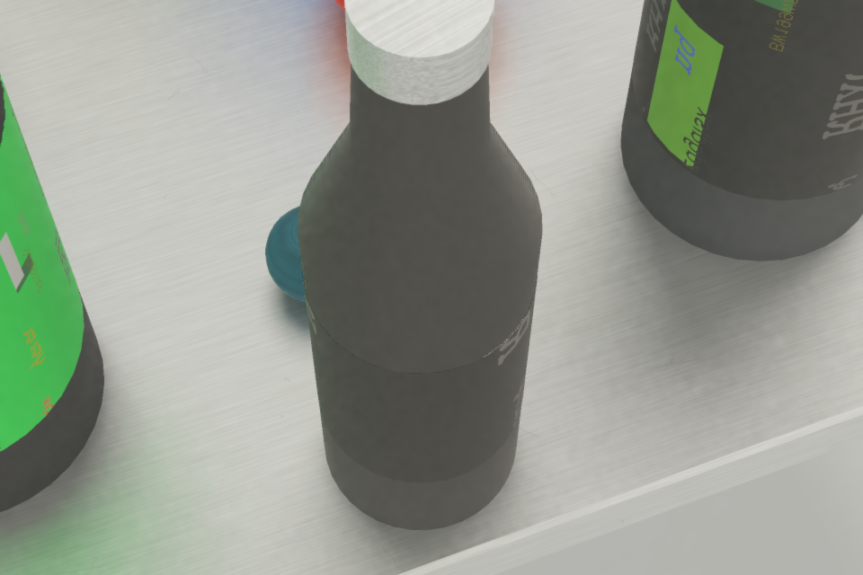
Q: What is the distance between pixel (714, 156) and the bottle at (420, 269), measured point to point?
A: 163 mm.
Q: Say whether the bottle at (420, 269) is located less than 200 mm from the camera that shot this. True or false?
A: False.
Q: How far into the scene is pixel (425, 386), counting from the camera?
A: 461 mm.
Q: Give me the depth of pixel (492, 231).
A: 421 mm.
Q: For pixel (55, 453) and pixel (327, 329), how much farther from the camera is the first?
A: 94 mm.
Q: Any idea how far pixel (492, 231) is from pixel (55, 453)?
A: 192 mm.
